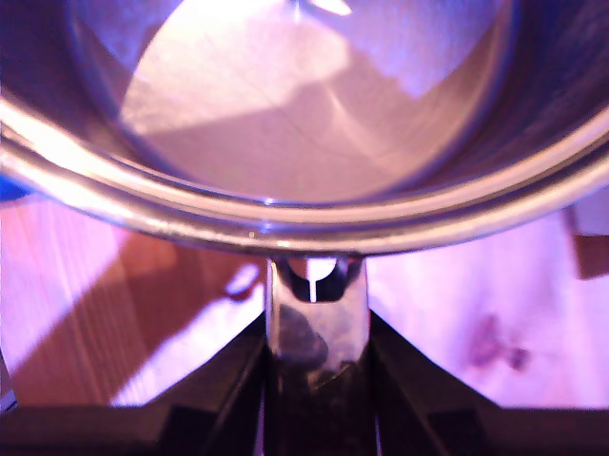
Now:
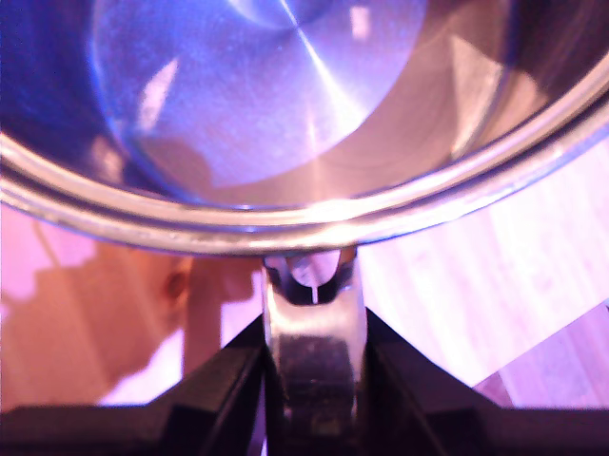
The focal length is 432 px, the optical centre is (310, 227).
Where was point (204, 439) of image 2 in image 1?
on the gripper
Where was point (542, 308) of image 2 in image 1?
out of view
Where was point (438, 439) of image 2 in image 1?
on the gripper
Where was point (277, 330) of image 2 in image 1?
moved
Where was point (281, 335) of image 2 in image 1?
moved
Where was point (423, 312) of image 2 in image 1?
out of view
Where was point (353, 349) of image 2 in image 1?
moved
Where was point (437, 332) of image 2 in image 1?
out of view
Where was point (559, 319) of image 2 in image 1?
out of view
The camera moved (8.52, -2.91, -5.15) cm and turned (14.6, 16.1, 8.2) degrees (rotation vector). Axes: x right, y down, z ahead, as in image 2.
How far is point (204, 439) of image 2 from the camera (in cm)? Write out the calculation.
Match in image 1: it moves with the camera, so can't triangulate
Depth ≈ 6.8 cm
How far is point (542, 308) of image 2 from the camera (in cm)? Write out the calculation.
Match in image 1: out of view, so can't triangulate
Depth ≈ 30.5 cm
